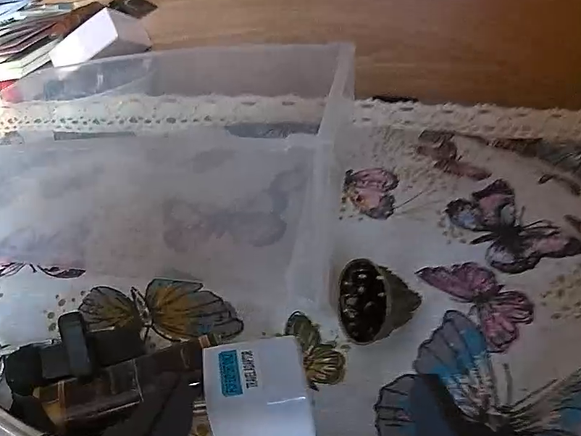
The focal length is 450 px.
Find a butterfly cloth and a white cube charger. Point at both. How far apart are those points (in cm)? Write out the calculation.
Butterfly cloth: at (529, 258), depth ≈ 20.4 cm
White cube charger: at (264, 410), depth ≈ 11.4 cm
Gap across the image ≈ 13.2 cm
Depth gap = 20.4 - 11.4 = 9.0 cm
Straight-line distance = sqrt(gap across the image^2 + depth gap^2) = sqrt(13.2^2 + 9.0^2) = 16.0 cm
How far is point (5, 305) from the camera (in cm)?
19.1
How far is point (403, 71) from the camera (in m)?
0.38
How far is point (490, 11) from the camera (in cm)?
32.4
